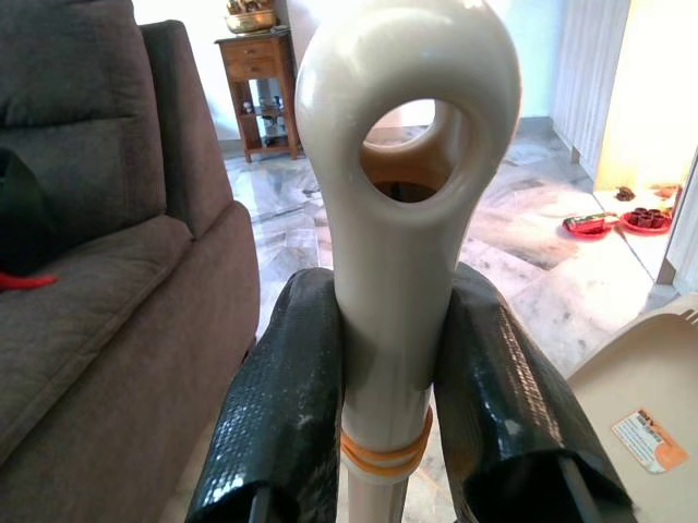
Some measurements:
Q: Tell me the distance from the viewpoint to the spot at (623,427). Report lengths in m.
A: About 0.532 m.
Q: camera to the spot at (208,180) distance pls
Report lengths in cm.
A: About 90.4 cm.
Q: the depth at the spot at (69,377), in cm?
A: About 52.8 cm.
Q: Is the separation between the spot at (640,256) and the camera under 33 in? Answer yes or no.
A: No.
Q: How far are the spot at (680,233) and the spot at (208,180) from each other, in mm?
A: About 1204 mm.
